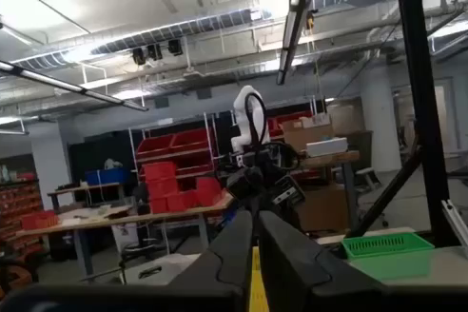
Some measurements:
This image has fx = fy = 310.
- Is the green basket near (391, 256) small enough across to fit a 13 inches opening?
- yes
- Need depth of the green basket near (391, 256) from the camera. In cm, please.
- Roughly 58.8 centimetres.
